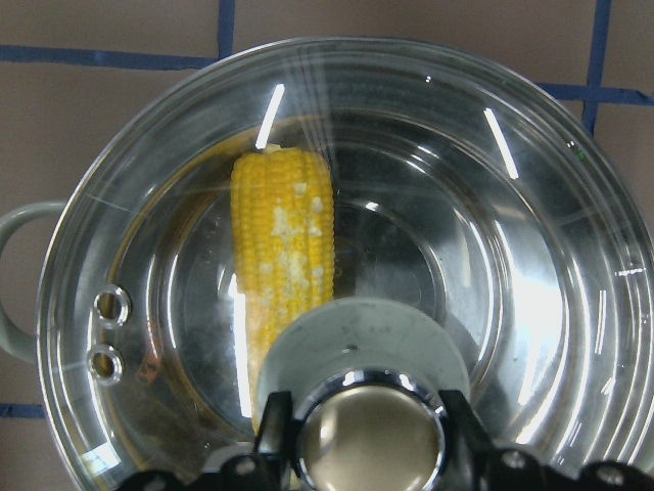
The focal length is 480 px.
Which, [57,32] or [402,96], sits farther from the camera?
[57,32]

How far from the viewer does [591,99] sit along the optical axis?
0.309m

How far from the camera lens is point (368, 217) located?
0.270 meters

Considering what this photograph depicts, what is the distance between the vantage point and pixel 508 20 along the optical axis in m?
0.301

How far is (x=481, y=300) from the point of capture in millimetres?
260

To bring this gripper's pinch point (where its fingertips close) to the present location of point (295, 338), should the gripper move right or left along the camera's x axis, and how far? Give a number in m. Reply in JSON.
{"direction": "left", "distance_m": 0.022}

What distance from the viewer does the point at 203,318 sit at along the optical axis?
244mm

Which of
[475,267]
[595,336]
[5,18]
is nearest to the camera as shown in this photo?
[595,336]

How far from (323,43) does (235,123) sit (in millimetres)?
52

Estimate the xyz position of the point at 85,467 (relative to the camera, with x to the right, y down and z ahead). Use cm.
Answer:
(-10.0, 9.2, 19.5)

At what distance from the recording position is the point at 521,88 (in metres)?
0.190

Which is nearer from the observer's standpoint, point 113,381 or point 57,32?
point 113,381

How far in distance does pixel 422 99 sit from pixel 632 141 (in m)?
0.210

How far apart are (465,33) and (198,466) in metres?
0.293

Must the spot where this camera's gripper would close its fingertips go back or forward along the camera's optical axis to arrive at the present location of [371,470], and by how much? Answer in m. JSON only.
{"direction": "back", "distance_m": 0.033}

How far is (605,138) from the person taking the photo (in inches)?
12.30

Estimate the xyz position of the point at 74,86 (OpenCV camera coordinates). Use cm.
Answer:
(-16.1, -10.0, 29.8)

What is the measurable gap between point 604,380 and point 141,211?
211 millimetres

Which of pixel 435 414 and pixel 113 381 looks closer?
pixel 435 414

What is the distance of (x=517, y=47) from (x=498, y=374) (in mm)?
204

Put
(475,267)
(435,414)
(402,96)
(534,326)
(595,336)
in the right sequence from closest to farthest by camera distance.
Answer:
1. (435,414)
2. (402,96)
3. (595,336)
4. (534,326)
5. (475,267)

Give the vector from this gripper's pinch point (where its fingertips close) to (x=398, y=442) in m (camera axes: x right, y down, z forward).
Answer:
(0.007, -0.005, -0.033)

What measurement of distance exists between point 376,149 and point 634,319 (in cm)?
13.3

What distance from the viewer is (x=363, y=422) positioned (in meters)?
0.127

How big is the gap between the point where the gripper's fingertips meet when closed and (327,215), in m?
0.102

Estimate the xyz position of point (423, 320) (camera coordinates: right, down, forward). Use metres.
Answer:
(0.030, 0.024, 0.152)

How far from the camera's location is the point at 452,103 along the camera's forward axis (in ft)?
0.599
